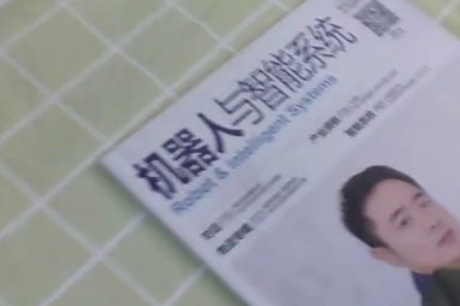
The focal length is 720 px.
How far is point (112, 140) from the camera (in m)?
0.41
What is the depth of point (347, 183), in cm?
41.1
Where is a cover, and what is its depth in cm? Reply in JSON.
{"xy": [354, 158], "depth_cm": 42.1}
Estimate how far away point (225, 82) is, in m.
0.44
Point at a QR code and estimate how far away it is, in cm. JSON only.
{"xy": [373, 15], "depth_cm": 48.8}
